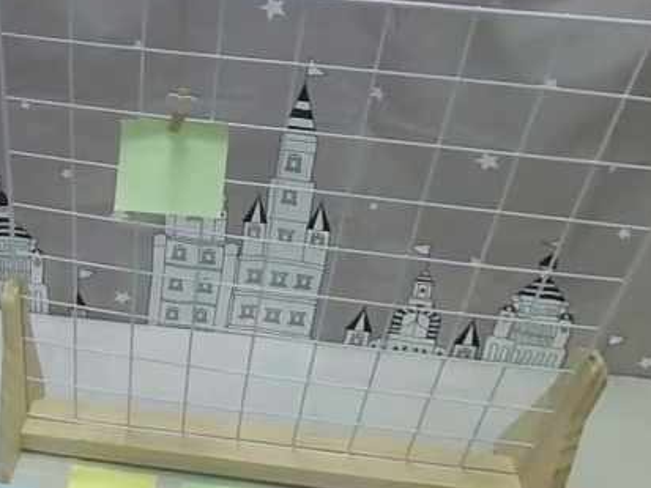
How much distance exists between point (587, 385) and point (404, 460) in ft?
0.575

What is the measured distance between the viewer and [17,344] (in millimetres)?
607

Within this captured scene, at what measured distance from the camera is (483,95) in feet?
2.486

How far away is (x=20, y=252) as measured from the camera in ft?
2.630

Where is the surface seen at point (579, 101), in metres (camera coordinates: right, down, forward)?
(0.236, -0.154, 0.798)

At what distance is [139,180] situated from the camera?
513 millimetres

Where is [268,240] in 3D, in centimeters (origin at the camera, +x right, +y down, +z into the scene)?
(-6.3, -0.4, 83.0)

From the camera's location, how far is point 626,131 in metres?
0.809

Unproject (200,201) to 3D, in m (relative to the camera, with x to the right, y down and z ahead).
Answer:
(-0.086, -0.032, 0.520)

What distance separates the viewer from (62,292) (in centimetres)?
83.3

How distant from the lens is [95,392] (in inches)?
26.71

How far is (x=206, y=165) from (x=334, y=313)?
40.3 centimetres

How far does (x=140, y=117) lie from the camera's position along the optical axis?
0.505 m

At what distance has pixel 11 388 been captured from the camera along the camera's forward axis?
611 mm
